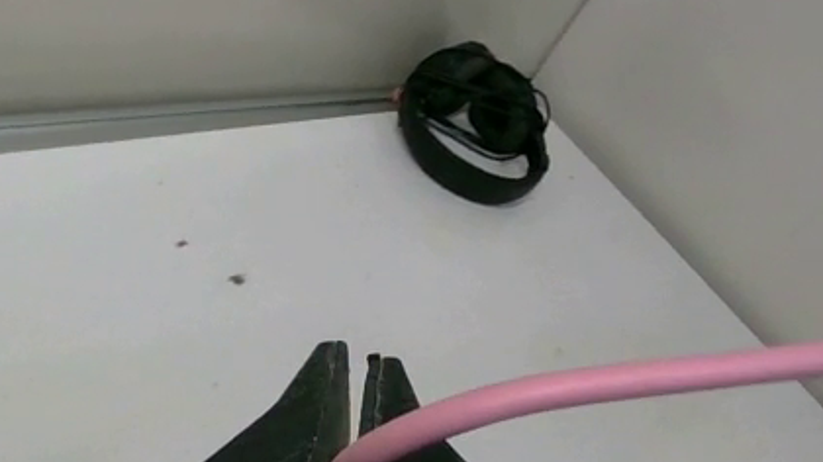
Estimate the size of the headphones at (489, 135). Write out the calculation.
Actual size ≈ 16.4 cm
Endpoints: (411, 77), (542, 175)
Apparent size = √((542 - 411)² + (175 - 77)²) = 164 px
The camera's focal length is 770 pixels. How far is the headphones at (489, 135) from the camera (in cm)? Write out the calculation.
Distance = focal length × actual size / apparent size = 770 × 16.4 / 164 = 77.0 cm
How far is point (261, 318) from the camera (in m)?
0.529
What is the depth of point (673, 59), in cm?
83.6
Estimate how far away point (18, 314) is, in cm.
44.7
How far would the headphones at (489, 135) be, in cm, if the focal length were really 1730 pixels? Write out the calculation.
Distance = focal length × actual size / apparent size = 1730 × 16.4 / 164 = 173.0 cm
